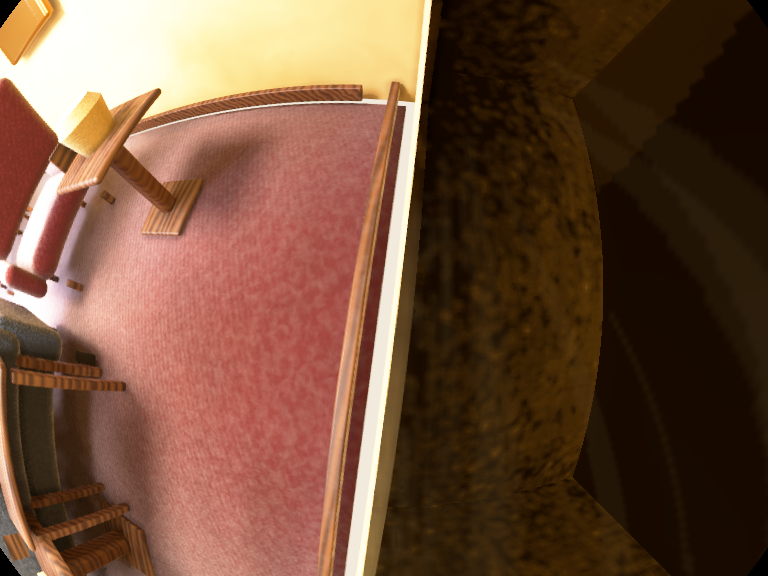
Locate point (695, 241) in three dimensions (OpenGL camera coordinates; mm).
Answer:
(84, 13, -40)

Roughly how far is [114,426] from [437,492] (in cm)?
172.6

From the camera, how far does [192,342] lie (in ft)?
3.348

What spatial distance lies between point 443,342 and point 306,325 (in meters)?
0.762

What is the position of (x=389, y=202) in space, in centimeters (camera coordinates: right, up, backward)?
(2.4, 37.9, -120.0)

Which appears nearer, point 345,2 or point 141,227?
point 345,2

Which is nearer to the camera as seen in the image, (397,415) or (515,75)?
(515,75)

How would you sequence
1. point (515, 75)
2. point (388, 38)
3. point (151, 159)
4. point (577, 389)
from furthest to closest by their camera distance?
point (151, 159) → point (388, 38) → point (515, 75) → point (577, 389)

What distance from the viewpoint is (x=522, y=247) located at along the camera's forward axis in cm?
16.6

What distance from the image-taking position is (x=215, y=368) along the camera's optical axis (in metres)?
0.992

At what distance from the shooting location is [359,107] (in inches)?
55.11

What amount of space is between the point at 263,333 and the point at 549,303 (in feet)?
3.567

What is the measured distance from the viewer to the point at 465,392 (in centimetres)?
24.8

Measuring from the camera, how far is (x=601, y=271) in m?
0.086

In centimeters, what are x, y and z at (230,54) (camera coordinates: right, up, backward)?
(-89.5, 136.1, -104.5)

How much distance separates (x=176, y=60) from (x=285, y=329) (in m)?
1.844

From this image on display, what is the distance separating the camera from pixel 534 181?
0.490 ft

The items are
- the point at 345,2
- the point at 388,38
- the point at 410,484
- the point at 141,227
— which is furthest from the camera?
the point at 141,227

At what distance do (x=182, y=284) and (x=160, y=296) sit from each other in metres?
0.160

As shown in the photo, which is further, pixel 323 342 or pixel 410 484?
pixel 323 342

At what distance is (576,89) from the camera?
0.298 ft

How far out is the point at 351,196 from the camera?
121.1 cm

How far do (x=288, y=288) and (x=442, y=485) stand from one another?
38.50 inches
